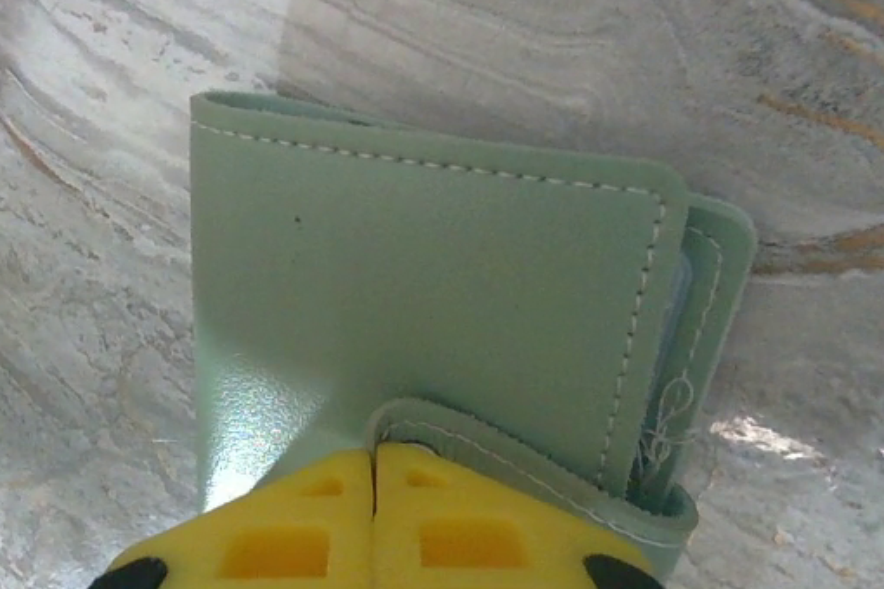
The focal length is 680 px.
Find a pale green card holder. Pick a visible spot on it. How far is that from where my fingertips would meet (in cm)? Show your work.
Where the fingertips would meet: at (374, 482), depth ≈ 9.3 cm
Pale green card holder: at (385, 264), depth ≈ 9.4 cm
Forward = object depth - fingertip depth = 9.4 - 9.3 = 0.1 cm
Right of the fingertips ≈ 0.2 cm
Down from the fingertips ≈ -3.0 cm
Total distance = √(forward² + right² + down²) = √(0.1² + 0.2² + (-3.0)²) = 3.0 cm
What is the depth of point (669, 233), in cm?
8.2
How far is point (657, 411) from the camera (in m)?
0.094
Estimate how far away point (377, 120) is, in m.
0.102
